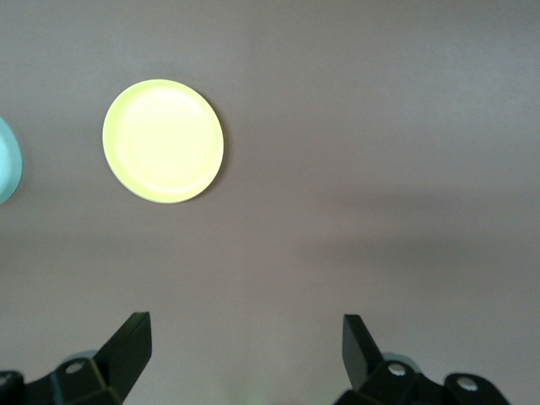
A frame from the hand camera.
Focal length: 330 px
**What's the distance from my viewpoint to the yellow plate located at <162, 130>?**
~50.2 cm

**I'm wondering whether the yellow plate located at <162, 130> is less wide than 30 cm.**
yes

